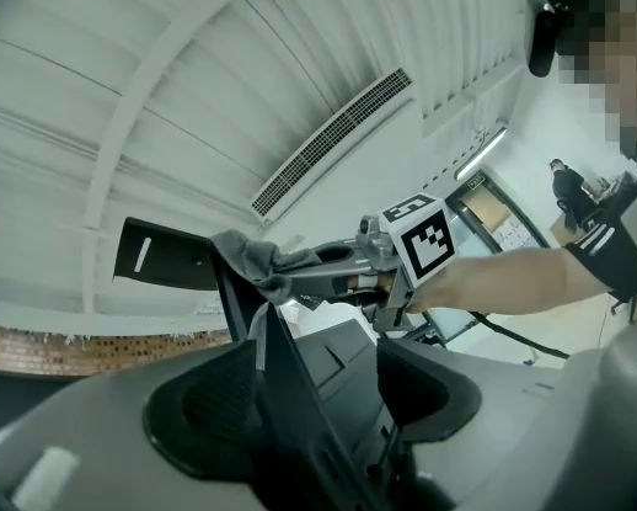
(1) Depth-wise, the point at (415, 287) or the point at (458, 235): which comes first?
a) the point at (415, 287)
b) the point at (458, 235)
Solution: a)
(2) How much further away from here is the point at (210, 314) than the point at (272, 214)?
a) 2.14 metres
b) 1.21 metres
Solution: b)
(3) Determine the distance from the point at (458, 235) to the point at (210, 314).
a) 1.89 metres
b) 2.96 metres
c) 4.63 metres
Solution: c)
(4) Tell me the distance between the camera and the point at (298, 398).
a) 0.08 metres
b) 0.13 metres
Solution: b)
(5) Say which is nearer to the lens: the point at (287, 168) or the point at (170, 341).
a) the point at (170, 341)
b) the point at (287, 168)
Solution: b)
